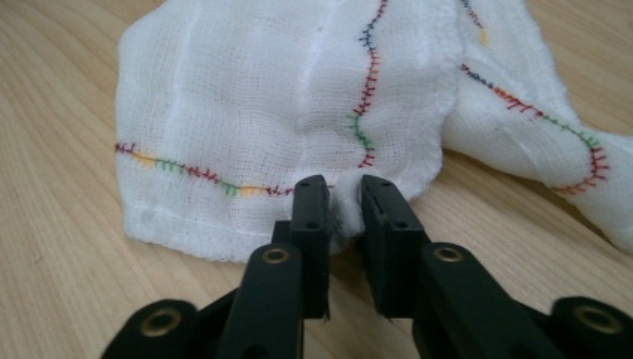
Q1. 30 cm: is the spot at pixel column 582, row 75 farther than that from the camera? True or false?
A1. False.

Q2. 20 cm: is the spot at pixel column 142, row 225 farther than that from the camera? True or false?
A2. False.

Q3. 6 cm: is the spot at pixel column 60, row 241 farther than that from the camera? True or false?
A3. True.

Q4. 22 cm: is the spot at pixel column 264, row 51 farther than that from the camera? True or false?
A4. False.

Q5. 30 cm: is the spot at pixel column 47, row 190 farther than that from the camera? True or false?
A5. False.

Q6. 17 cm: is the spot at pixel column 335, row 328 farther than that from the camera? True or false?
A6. False.

